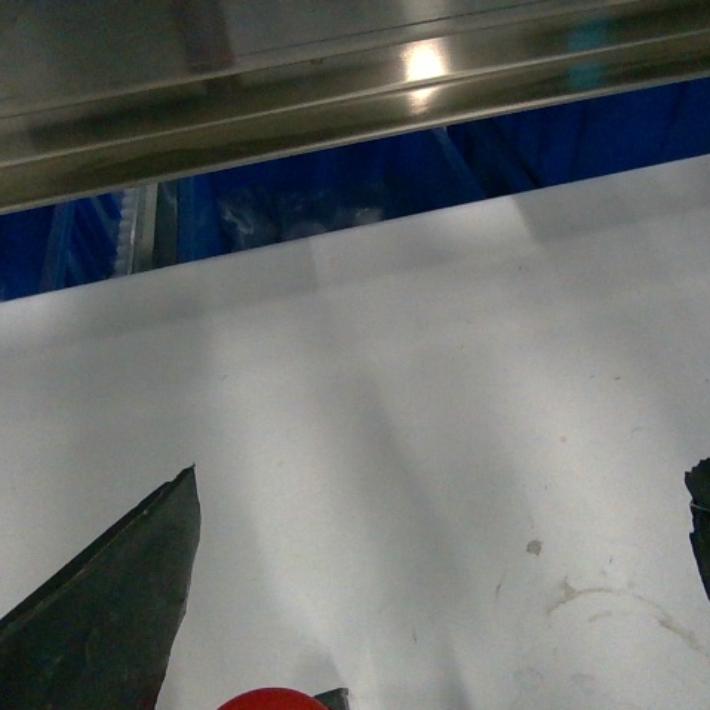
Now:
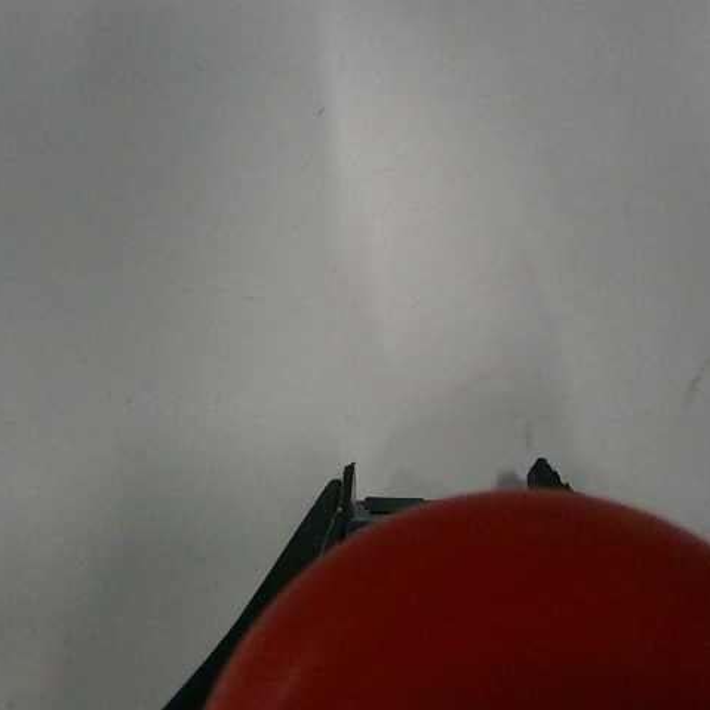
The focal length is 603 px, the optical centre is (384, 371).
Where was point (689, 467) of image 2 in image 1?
[502, 637]
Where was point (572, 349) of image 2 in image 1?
[430, 579]
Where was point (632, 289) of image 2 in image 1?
[457, 539]
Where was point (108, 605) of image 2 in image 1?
out of view
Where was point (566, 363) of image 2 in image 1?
[428, 588]
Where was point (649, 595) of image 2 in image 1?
on the gripper
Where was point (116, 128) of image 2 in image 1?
hidden
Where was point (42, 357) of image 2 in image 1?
hidden
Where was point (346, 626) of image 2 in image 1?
out of view
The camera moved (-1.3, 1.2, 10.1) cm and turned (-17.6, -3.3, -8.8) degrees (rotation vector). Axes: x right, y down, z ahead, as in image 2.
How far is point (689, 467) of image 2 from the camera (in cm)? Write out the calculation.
Same point in image 1: (502, 637)
Lens distortion: small
Corrected for the turn = (502, 637) rotated by (17.6, 3.3, 8.8) degrees = (501, 455)
Shift in x = 501 - 689 = -188 px
Pixels from centre = 501 - 384 = 117 px
Depth = (focal length * move right - pixels from centre * move ahead) / shift = (603 * (-1.3) - 117 * 10.1) / (-188) = (-783.9 - 1181.7) / (-188) = -1965.6 / (-188) = 10.5 cm
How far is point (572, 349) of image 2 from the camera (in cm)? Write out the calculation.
Same point in image 1: (430, 579)
Lens distortion: small
Corrected for the turn = (430, 579) rotated by (17.6, 3.3, 8.8) degrees = (445, 394)
Shift in x = 445 - 572 = -127 px
Pixels from centre = 445 - 384 = 61 px
Depth = (focal length * move right - pixels from centre * move ahead) / shift = (603 * (-1.3) - 61 * 10.1) / (-127) = (-783.9 - 616.1) / (-127) = -1400 / (-127) = 11.0 cm
